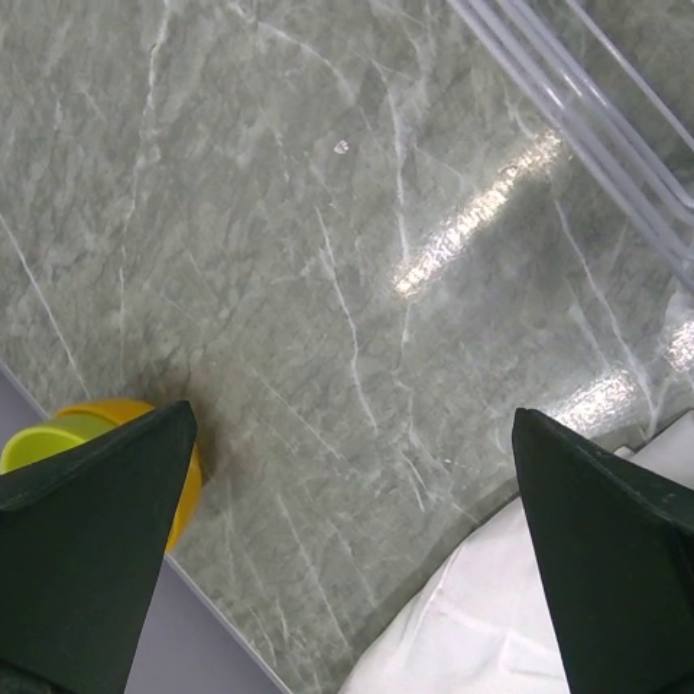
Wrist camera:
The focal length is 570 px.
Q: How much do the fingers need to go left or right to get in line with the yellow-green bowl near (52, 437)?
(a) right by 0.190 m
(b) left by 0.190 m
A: (b)
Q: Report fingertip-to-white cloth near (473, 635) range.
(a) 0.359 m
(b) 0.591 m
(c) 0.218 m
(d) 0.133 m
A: (c)
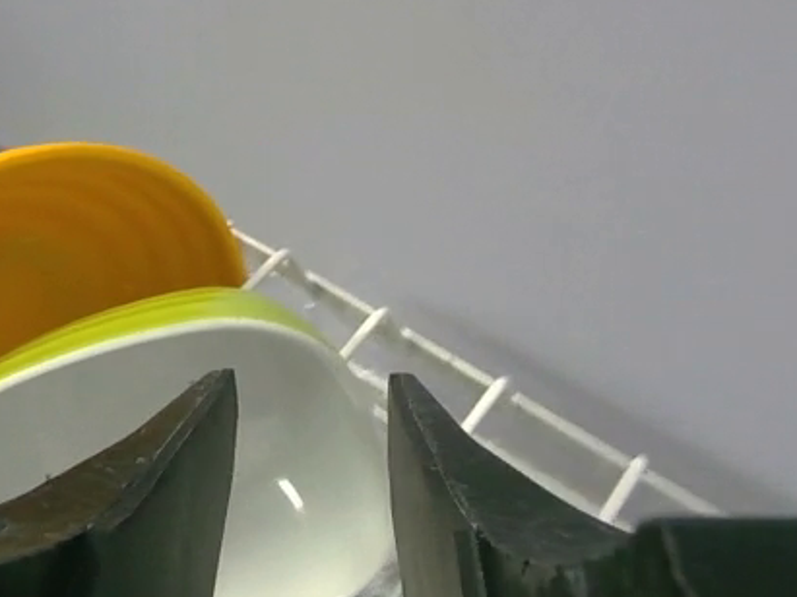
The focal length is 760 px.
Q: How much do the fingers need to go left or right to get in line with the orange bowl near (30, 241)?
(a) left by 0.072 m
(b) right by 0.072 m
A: (a)
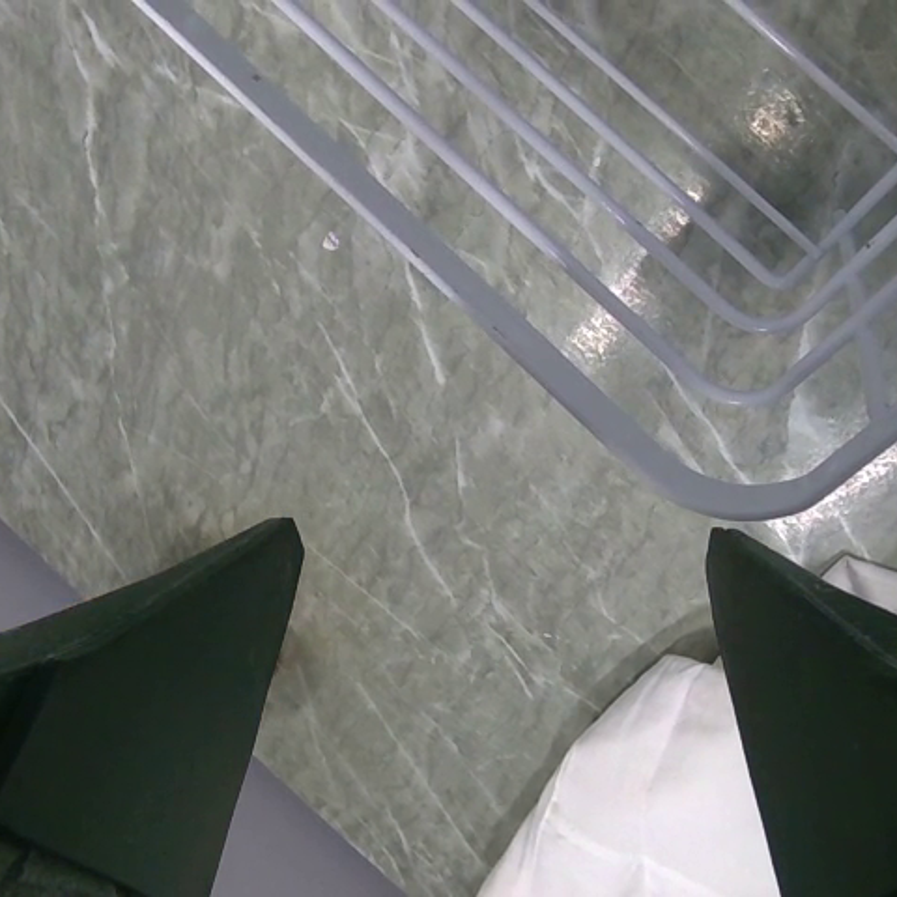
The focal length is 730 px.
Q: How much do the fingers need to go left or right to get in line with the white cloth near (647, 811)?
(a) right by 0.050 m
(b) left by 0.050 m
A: (a)
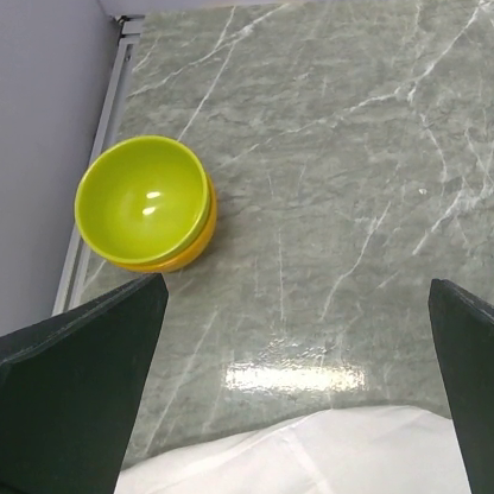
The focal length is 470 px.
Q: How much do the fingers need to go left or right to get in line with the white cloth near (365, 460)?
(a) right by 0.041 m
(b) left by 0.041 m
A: (a)
